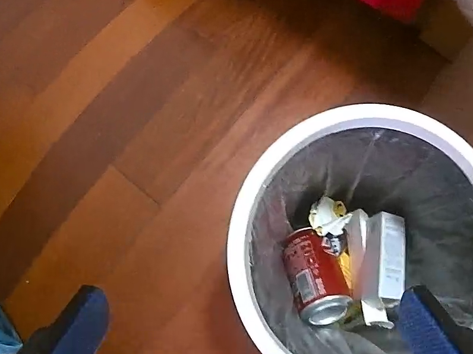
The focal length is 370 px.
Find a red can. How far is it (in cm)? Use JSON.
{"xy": [319, 287], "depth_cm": 39.3}
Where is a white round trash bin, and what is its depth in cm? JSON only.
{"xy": [369, 156], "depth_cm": 35.9}
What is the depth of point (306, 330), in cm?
36.3
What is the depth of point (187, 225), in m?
0.561
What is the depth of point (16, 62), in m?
0.664
